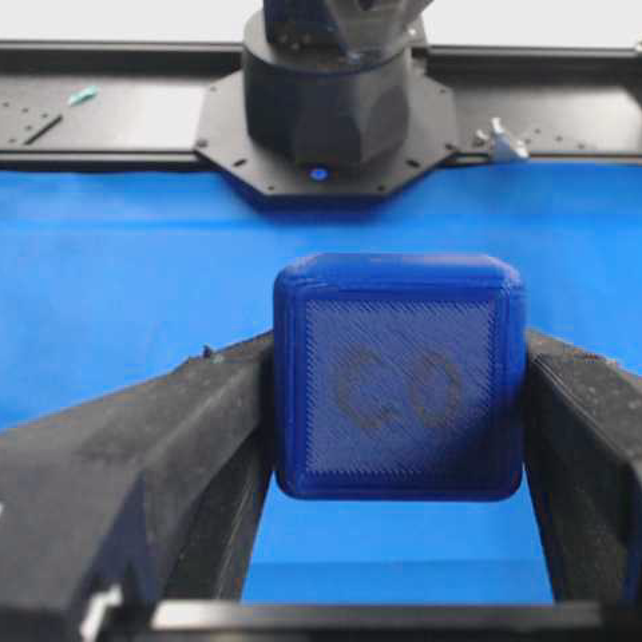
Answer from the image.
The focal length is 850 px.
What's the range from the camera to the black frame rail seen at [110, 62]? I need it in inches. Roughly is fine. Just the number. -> 30
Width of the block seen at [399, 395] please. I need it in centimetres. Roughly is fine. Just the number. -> 4
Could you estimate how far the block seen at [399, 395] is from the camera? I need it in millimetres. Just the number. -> 140
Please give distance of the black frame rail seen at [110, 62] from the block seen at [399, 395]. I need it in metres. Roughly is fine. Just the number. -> 0.71
